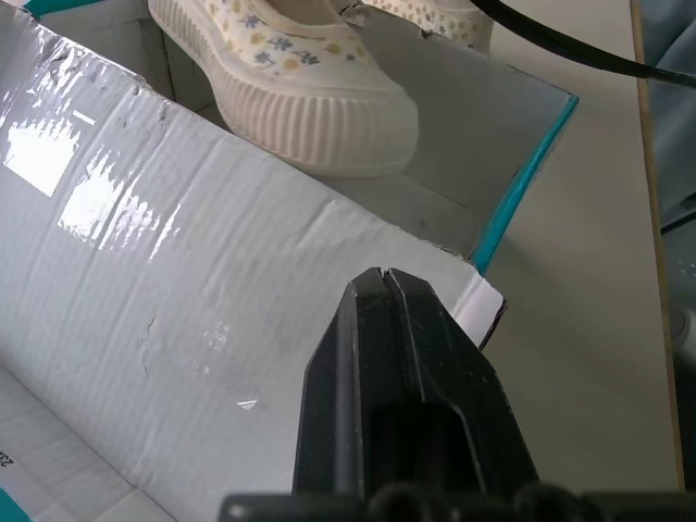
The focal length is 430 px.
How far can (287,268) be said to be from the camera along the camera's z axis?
12.9 centimetres

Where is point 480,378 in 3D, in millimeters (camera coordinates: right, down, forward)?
(19, 17, 62)

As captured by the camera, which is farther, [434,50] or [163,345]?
[434,50]

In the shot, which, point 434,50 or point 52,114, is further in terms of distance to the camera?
point 434,50

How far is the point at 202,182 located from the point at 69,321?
0.226 ft

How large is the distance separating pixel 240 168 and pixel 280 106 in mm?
24

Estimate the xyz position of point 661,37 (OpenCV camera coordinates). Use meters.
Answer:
(0.462, -0.337, 0.622)

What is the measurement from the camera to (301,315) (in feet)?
0.42

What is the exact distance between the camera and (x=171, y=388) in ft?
0.44

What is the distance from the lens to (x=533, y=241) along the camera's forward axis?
0.820 feet

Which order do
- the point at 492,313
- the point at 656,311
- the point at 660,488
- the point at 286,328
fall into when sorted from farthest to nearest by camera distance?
the point at 656,311 > the point at 660,488 > the point at 286,328 > the point at 492,313

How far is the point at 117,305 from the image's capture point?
13.9 centimetres

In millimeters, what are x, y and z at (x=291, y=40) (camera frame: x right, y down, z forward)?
(-19, -75, 142)

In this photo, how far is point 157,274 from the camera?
133 millimetres

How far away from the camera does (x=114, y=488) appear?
0.452 feet

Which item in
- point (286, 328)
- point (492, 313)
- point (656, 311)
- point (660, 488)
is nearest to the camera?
point (492, 313)

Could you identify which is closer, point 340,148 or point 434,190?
point 340,148

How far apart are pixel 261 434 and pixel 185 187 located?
0.08 meters

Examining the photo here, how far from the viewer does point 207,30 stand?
0.15 meters

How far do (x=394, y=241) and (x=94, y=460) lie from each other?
12.6 centimetres

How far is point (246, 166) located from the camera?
13.7cm

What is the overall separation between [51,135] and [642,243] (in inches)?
12.34

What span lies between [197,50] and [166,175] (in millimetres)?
54
